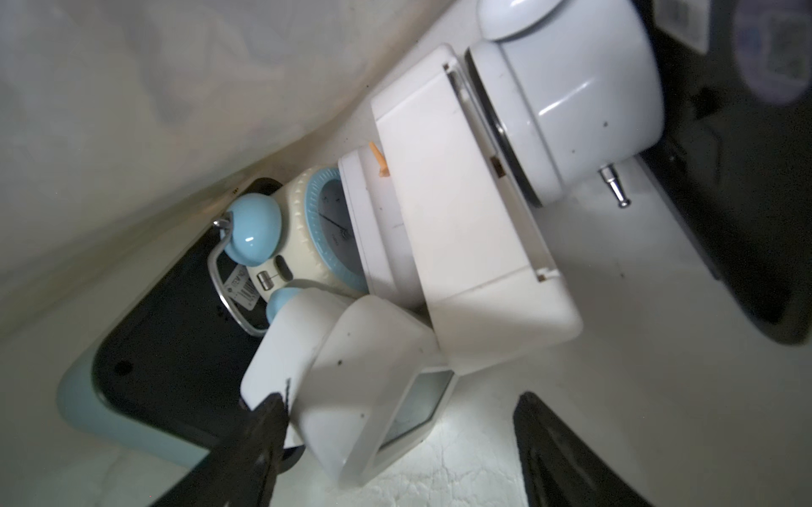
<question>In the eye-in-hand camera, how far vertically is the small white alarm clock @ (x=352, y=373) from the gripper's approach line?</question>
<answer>0.4 in up.</answer>
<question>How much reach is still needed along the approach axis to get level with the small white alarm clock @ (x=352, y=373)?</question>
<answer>0.2 in.</answer>
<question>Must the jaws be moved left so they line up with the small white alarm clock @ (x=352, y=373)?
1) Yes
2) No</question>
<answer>1</answer>
